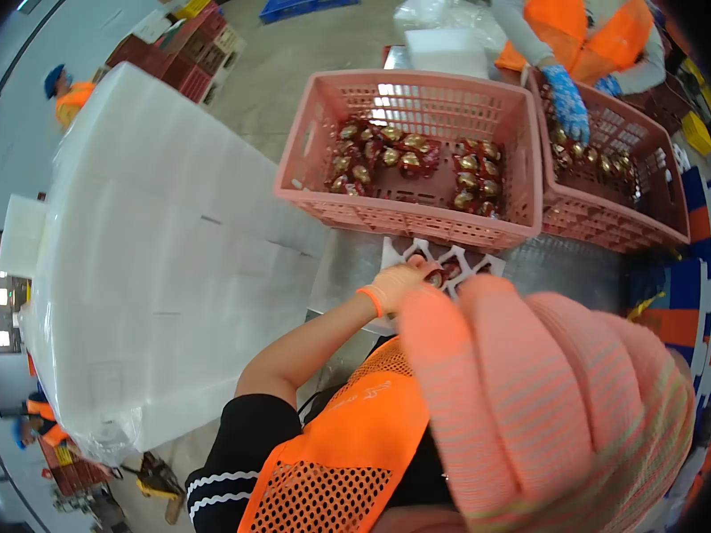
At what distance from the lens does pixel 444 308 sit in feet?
1.383

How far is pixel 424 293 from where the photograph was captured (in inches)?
17.52

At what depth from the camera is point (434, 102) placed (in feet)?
2.438

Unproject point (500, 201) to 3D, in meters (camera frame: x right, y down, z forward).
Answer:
(0.338, -0.151, 0.559)

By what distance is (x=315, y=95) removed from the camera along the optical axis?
1.629 feet

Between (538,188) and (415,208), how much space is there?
0.219 meters

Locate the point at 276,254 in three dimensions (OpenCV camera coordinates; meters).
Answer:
(-0.262, -0.040, 0.888)

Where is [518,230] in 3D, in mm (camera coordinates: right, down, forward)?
(263, -60, 381)

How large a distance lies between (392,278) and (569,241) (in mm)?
492

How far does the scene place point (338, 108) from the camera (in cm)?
59.7

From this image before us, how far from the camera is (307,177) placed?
55.1 cm

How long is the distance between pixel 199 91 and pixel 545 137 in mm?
2629

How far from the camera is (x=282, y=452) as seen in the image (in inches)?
7.39

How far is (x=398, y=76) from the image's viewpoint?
1.516ft

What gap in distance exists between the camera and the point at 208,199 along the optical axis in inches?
21.56
